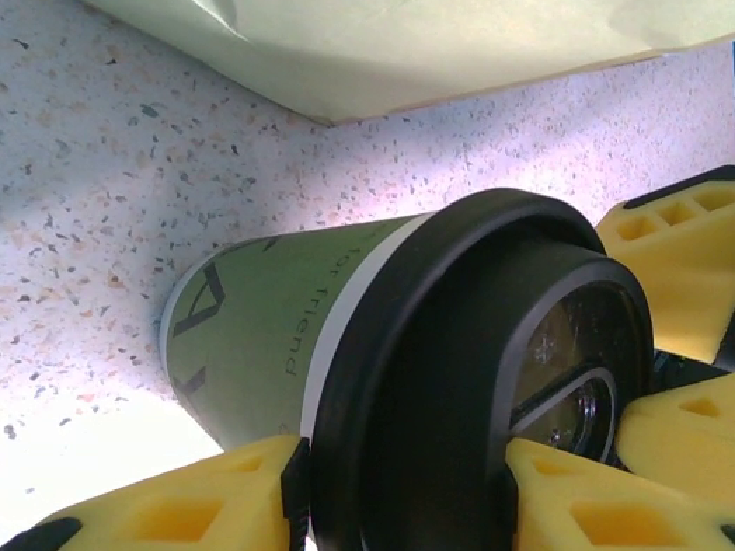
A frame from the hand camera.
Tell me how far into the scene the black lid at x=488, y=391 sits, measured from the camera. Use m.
Close to 0.077 m.
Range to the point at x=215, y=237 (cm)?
Somewhere near 18.3 cm.
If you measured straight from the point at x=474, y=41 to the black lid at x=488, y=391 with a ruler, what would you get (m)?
approx 0.087 m
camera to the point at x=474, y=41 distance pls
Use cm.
12.6 cm or so.
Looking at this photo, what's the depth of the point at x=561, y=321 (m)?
0.100 m or so.
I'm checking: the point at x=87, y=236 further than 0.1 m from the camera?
Yes.
